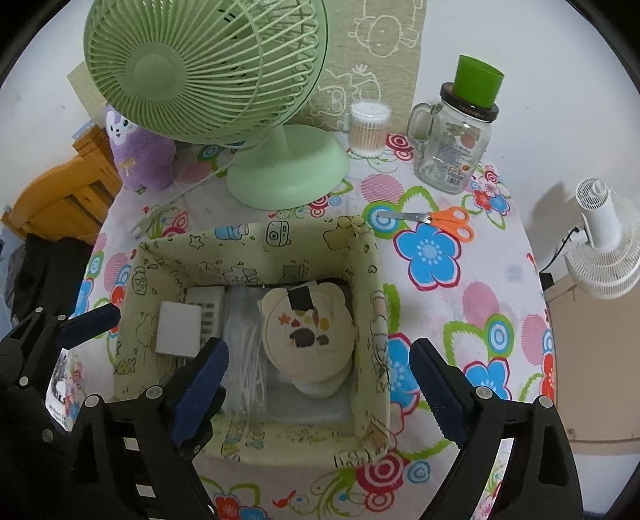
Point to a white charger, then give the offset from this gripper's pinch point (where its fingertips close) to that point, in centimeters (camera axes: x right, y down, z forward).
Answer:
(178, 329), offset (-11.7, 1.0, 4.8)

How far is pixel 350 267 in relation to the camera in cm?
19.9

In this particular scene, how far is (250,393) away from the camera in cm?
17.5

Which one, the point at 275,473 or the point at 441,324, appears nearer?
the point at 275,473

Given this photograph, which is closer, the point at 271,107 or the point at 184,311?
the point at 271,107

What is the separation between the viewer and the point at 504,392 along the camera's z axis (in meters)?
0.19

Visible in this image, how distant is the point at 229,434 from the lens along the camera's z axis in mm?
130

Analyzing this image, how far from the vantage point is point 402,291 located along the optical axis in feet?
0.80

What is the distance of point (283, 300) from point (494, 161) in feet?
1.66

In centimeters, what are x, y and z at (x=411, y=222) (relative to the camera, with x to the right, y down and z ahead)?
(11.2, -6.2, 27.7)

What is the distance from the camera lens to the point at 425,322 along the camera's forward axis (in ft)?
0.75

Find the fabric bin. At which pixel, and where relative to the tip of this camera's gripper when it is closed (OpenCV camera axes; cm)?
(366, 288), offset (3.0, -2.7, 2.7)

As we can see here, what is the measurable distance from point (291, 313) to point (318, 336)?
2.7 centimetres

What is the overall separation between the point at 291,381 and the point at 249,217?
0.657 feet

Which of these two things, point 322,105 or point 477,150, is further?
point 322,105

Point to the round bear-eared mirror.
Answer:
(308, 334)

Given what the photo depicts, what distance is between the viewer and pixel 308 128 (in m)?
0.33

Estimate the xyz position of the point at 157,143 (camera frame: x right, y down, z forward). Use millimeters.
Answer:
(-244, -197, 276)

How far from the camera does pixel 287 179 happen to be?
292mm

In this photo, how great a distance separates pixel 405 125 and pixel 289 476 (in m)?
0.50
